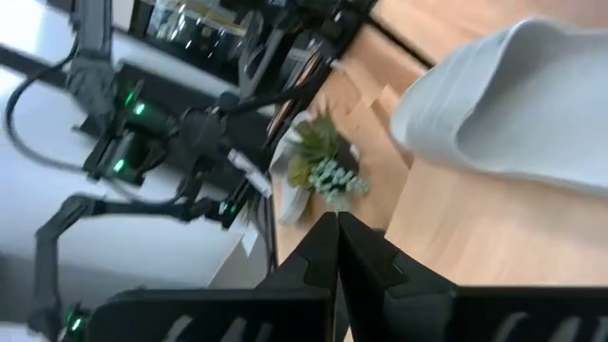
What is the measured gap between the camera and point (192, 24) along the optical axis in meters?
3.354

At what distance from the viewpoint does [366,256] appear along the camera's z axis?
2.81 inches

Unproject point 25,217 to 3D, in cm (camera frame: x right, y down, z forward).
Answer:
(-264.6, 41.9, 283.6)

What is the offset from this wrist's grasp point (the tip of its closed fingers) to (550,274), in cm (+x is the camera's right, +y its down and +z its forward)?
(12.7, 4.0, 6.6)

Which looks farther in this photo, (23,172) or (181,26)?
(181,26)

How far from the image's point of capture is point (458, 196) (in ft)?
0.794

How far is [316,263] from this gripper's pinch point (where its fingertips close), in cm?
4.3

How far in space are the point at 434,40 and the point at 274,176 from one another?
0.480 meters

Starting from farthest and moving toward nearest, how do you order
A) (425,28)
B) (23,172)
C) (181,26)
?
(181,26), (23,172), (425,28)

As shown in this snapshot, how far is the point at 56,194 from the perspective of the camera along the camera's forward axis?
280.2 cm

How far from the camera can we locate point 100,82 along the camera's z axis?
38.9cm

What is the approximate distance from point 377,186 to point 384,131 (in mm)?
85

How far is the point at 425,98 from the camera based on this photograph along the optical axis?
0.791 feet

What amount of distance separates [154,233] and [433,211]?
3.602 m

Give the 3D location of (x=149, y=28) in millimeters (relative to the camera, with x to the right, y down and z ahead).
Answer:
(-1720, -1547, 3282)

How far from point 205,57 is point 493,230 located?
151.31 inches

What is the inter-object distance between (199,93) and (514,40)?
3838mm

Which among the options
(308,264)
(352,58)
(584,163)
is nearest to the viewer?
(308,264)

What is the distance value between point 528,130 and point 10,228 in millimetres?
4005

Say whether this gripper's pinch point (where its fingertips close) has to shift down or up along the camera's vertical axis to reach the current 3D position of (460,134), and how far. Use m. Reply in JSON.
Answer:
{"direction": "up", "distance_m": 0.043}

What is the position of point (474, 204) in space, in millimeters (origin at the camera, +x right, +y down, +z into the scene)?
(123, 24, 229)

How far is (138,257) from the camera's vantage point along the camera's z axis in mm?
3448

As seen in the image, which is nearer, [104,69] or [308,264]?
[308,264]

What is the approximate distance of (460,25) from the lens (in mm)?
381

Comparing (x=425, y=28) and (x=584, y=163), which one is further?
(x=425, y=28)

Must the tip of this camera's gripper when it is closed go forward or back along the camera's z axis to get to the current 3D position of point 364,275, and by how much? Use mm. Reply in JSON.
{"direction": "back", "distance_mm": 39}

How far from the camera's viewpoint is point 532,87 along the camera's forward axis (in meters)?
0.198
